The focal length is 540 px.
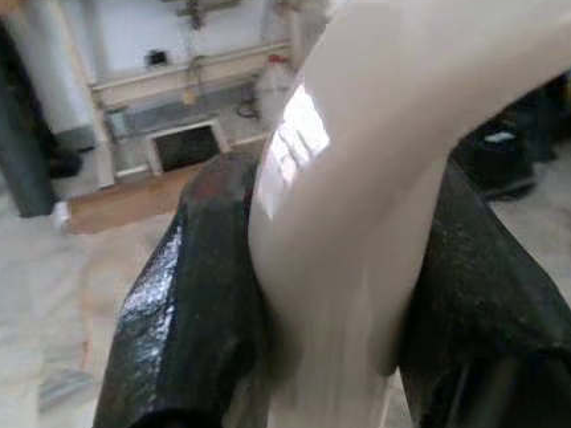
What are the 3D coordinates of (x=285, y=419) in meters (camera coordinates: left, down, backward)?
(0.000, 0.032, -0.085)

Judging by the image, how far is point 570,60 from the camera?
0.244ft

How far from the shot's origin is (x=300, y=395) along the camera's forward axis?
0.08 meters

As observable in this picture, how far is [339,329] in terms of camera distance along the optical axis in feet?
0.23

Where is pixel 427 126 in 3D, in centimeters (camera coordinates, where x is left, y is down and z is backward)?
(-2.2, -1.4, -8.4)

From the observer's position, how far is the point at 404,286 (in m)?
0.07

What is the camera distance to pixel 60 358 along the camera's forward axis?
1125mm

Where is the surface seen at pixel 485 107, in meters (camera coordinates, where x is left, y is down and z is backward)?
(-0.030, -0.016, -0.082)

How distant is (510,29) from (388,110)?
0.067ft

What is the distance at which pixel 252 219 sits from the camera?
7.0 cm

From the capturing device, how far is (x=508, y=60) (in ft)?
0.24

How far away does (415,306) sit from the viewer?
71 millimetres

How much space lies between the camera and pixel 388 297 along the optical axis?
0.07 m

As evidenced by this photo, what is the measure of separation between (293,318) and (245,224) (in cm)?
1.4
